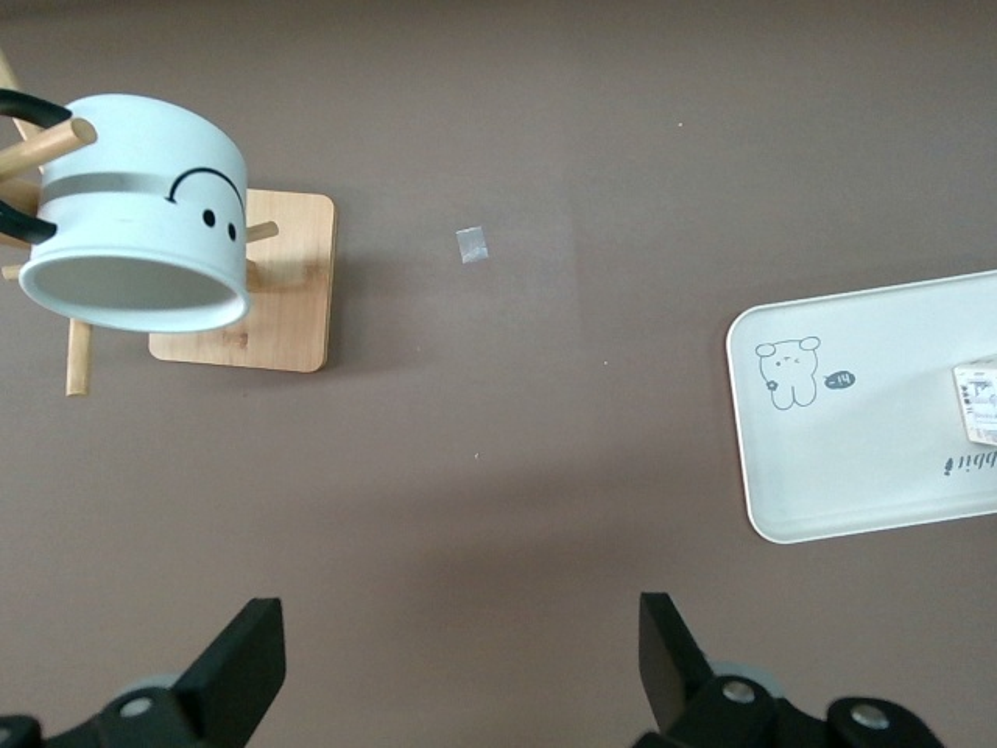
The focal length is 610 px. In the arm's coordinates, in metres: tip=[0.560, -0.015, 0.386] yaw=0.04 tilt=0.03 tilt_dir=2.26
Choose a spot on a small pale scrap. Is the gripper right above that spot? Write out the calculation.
Small pale scrap: at (469, 237)
Going straight down, the gripper lands at: (501, 422)
Error right in the picture: about -0.025 m
Error up in the picture: about 0.168 m
Picture right, in the arm's axes = (cos(yaw), sin(yaw)) = (cos(0.04), sin(0.04)) = (0.999, 0.040)
Picture up, in the arm's axes = (-sin(yaw), cos(yaw)) = (-0.040, 0.999)
Move = error right * picture right + error up * picture up = -0.025 * (0.999, 0.040) + 0.168 * (-0.040, 0.999) = (-0.032, 0.167) m
Goal = tip + move = (0.560, -0.015) + (-0.032, 0.167) = (0.528, 0.152) m
Length of the move = sqrt((-0.032)^2 + 0.167^2) = 0.170 m
Lined up (within 0.02 m)? 0.170 >= 0.02, so no
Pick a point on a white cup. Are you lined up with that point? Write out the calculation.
White cup: at (140, 218)
Going straight down, the gripper lands at: (501, 422)
Error right in the picture: about -0.144 m
Error up in the picture: about 0.129 m
Picture right, in the arm's axes = (cos(yaw), sin(yaw)) = (cos(0.04), sin(0.04)) = (0.999, 0.040)
Picture up, in the arm's axes = (-sin(yaw), cos(yaw)) = (-0.040, 0.999)
Move = error right * picture right + error up * picture up = -0.144 * (0.999, 0.040) + 0.129 * (-0.040, 0.999) = (-0.149, 0.123) m
Goal = tip + move = (0.560, -0.015) + (-0.149, 0.123) = (0.411, 0.108) m
Length of the move = sqrt((-0.149)^2 + 0.123^2) = 0.193 m
Lined up (within 0.02 m)? 0.193 >= 0.02, so no
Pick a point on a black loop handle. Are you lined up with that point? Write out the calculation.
Black loop handle: at (36, 108)
Going straight down, the gripper lands at: (501, 422)
Error right in the picture: about -0.185 m
Error up in the picture: about 0.177 m
Picture right, in the arm's axes = (cos(yaw), sin(yaw)) = (cos(0.04), sin(0.04)) = (0.999, 0.040)
Picture up, in the arm's axes = (-sin(yaw), cos(yaw)) = (-0.040, 0.999)
Move = error right * picture right + error up * picture up = -0.185 * (0.999, 0.040) + 0.177 * (-0.040, 0.999) = (-0.192, 0.169) m
Goal = tip + move = (0.560, -0.015) + (-0.192, 0.169) = (0.368, 0.154) m
Length of the move = sqrt((-0.192)^2 + 0.169^2) = 0.256 m
Lined up (within 0.02 m)? 0.256 >= 0.02, so no
